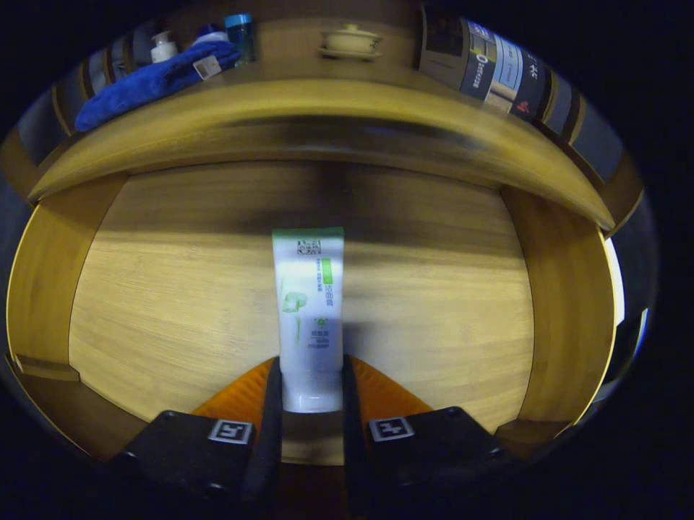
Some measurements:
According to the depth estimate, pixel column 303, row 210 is 202 millimeters from the camera.
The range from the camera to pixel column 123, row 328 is 138 millimeters.
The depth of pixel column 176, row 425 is 46 millimeters.
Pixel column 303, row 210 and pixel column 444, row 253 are 134 millimeters apart.
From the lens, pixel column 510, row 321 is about 188 millimeters away.
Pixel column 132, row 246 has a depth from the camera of 170 millimeters.
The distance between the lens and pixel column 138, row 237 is 174 millimeters.
